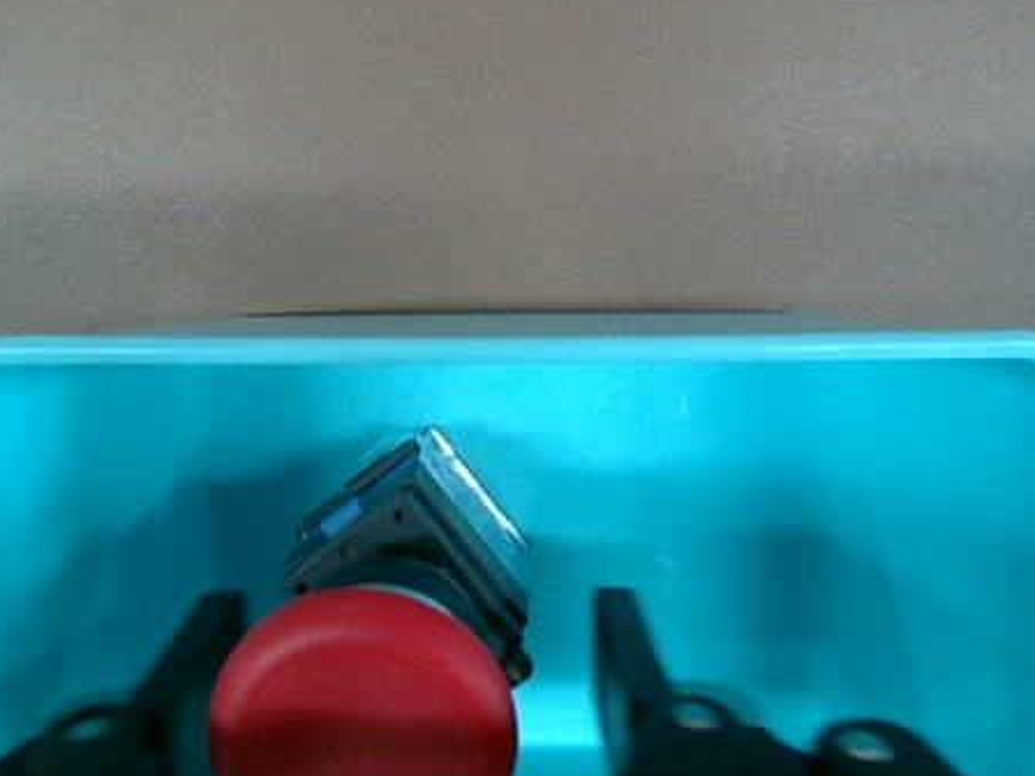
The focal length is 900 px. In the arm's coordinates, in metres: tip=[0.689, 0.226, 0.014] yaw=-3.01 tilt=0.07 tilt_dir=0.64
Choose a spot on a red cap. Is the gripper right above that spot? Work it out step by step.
Red cap: at (363, 724)
Going straight down, the gripper lands at: (435, 570)
Offset right in the image ≈ 0.000 m
Offset up in the image ≈ 0.017 m (measured parallel to the ground, though from here the point appears below the landing spot)
Image right, in the arm's axes = (cos(yaw), sin(yaw)) = (cos(-3.01), sin(-3.01)) = (-0.991, -0.131)
Image up, in the arm's axes = (-sin(yaw), cos(yaw)) = (0.131, -0.991)
Move = offset right × image right + offset up × image up = 0.000 × (-0.991, -0.131) + 0.017 × (0.131, -0.991) = (0.002, -0.017) m
New position = tip + move = (0.689, 0.226) + (0.002, -0.017) = (0.691, 0.209) m
Distance to move = √(0.002² + (-0.017)²) = 0.017 m
Lined up (within 0.02 m)? 0.017 < 0.02, so yes
